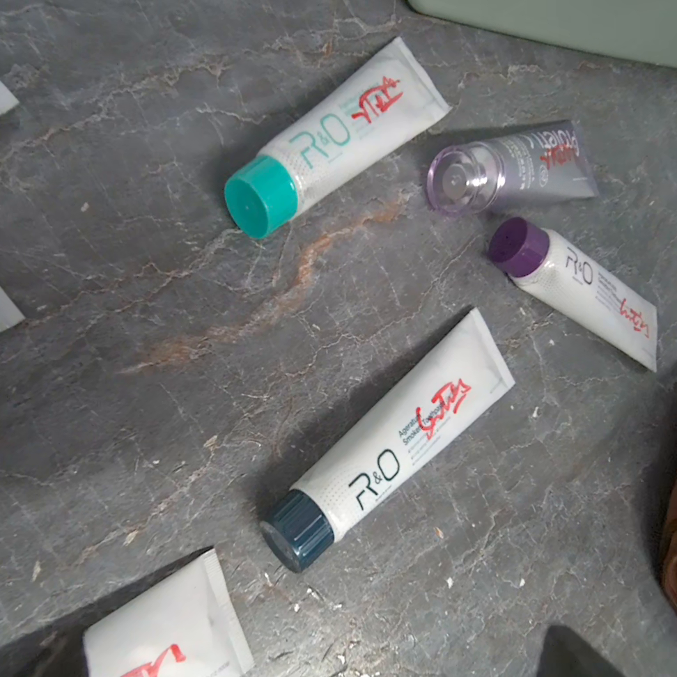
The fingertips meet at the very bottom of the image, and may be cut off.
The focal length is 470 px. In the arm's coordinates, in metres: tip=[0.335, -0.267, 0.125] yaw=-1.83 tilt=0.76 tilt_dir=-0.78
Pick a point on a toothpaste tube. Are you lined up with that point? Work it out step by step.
Toothpaste tube: pixel (386, 443)
Going straight down, the gripper lands at: (193, 580)
Gap right in the image ≈ 0.079 m
Gap up in the image ≈ 0.052 m
Image right, in the arm's axes = (cos(yaw), sin(yaw)) = (cos(-1.83), sin(-1.83)) = (-0.256, -0.967)
Image up, in the arm's axes = (-sin(yaw), cos(yaw)) = (0.967, -0.256)
Move = gap right * image right + gap up * image up = 0.079 * (-0.256, -0.967) + 0.052 * (0.967, -0.256) = (0.030, -0.090) m
New position = tip + move = (0.335, -0.267) + (0.030, -0.090) = (0.365, -0.357) m
Distance to move = sqrt(0.030^2 + (-0.090)^2) = 0.095 m
Lined up (within 0.02 m)? 0.095 >= 0.02, so no
